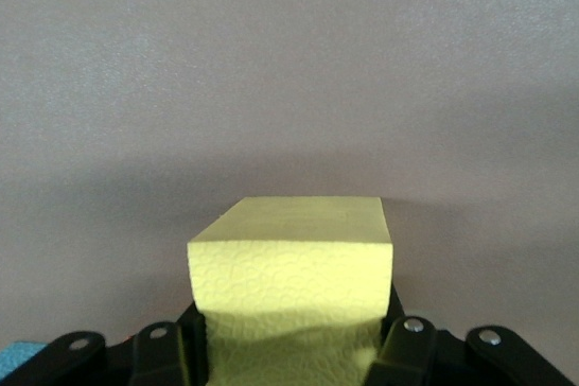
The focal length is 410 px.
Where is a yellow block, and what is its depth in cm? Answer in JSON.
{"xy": [292, 273], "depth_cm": 11.6}
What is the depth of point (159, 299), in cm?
19.1
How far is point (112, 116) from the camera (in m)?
0.184
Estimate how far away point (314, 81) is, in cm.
17.4
